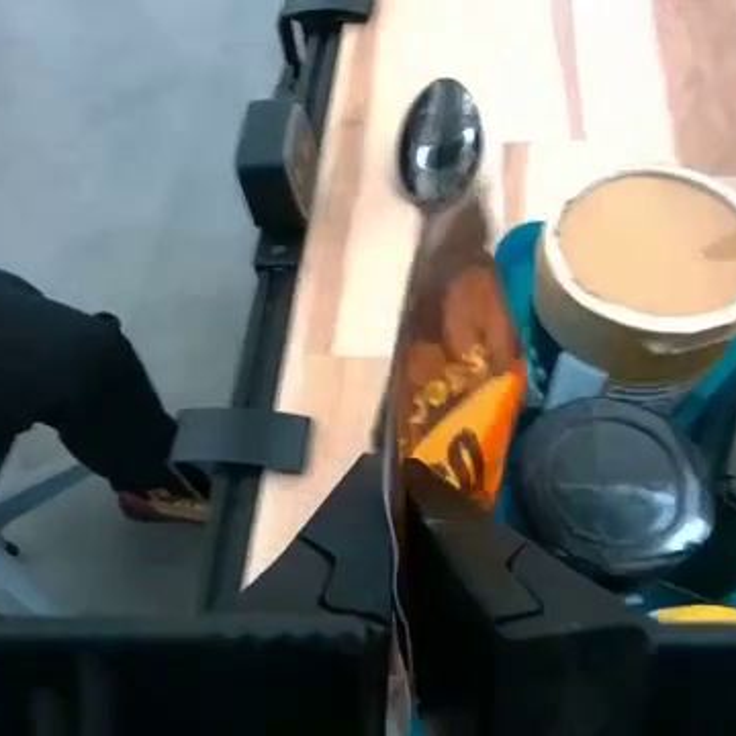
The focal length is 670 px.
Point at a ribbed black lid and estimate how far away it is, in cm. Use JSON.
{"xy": [608, 481], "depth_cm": 15.2}
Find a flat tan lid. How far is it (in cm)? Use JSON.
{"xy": [655, 250], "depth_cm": 17.8}
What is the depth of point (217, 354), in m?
1.291
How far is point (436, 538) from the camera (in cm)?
7.5
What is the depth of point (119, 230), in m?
1.490
